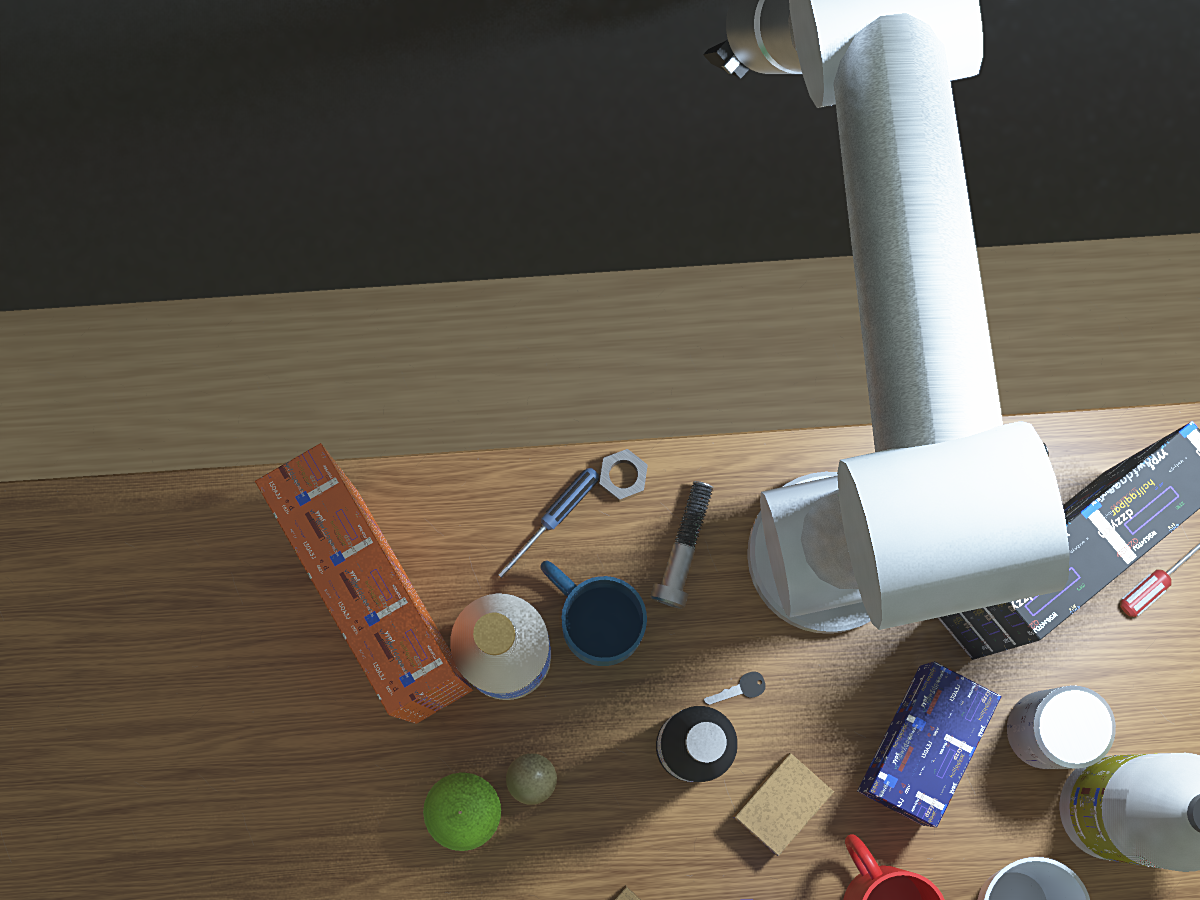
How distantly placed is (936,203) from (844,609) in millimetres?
545

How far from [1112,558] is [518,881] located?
581 millimetres

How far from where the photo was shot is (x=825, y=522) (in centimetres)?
162.6

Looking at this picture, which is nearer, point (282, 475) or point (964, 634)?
point (282, 475)

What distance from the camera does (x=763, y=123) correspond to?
2.285 metres

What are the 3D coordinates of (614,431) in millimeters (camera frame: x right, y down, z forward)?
(19, -24, 2882)

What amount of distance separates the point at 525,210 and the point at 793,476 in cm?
73.6

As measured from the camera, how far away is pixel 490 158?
2343mm

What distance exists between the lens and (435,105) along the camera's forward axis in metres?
2.147

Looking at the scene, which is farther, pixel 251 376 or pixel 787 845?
pixel 251 376

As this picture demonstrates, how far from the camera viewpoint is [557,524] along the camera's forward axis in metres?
1.926

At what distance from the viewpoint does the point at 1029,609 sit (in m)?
1.643

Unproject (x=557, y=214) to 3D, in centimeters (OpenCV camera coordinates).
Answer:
(-4.9, -27.2, 259.6)

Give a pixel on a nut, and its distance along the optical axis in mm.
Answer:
(631, 461), 1924 mm

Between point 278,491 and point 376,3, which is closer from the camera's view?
point 278,491

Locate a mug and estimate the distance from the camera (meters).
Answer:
[599, 617], 1.921 meters

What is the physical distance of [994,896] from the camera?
74.43 inches

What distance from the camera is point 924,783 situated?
1827 millimetres

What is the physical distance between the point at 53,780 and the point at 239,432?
102.2 centimetres
